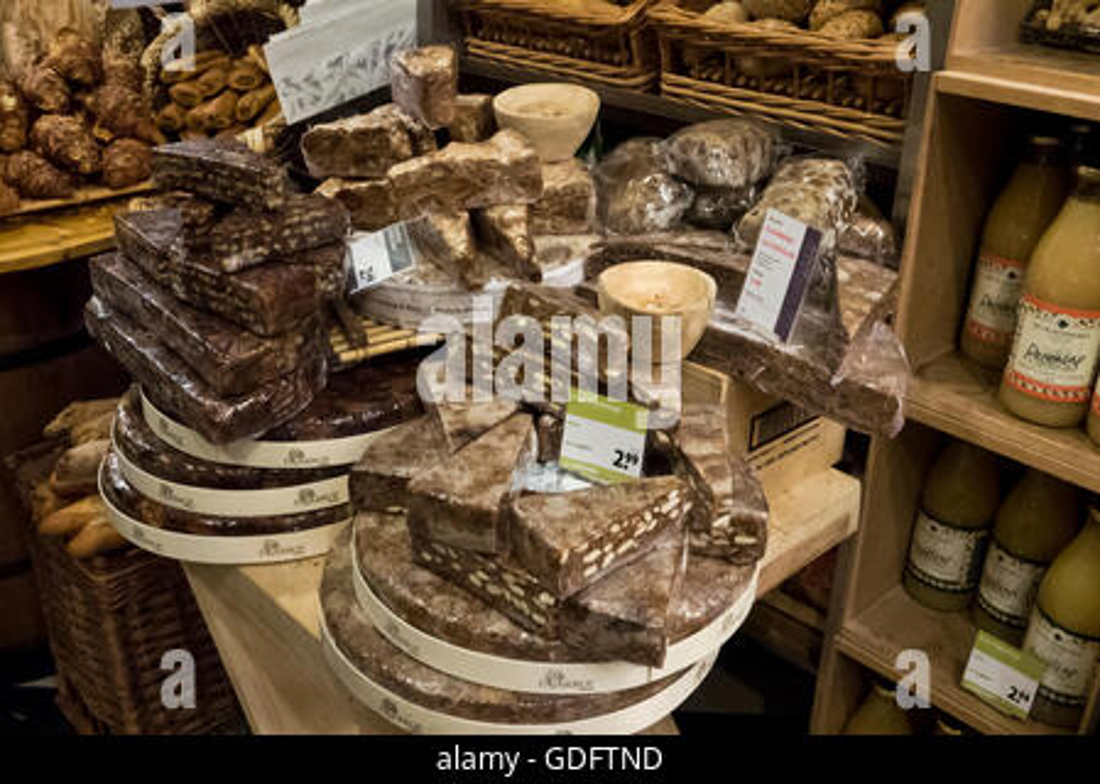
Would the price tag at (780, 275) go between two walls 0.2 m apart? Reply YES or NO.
YES

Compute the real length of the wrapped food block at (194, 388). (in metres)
0.2

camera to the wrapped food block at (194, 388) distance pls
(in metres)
1.6

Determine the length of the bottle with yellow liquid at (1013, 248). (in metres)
0.3

